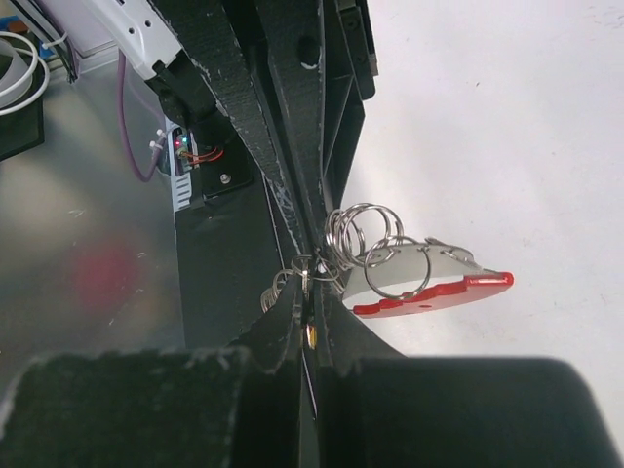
Input: Answer this for the image: the surface at (x=281, y=114) closer to the camera than the surface at (x=367, y=123)? True or false?
Output: True.
Input: Depth to the surface at (x=275, y=251), please. In mm, please.
Output: ~457 millimetres.
Input: Which object, the surface at (x=317, y=208) or the surface at (x=243, y=195), has more distance to the camera?
Output: The surface at (x=243, y=195).
Input: Estimate how far from the lens the surface at (x=337, y=233) is. In mm, please.
Output: ~144 millimetres.
Input: Quick one: depth of the surface at (x=305, y=112), in mm?
Output: ~130 millimetres.
Input: I'd like to know the distance between the surface at (x=243, y=195) and the surface at (x=367, y=123). In mm, please.
Output: ~190 millimetres.
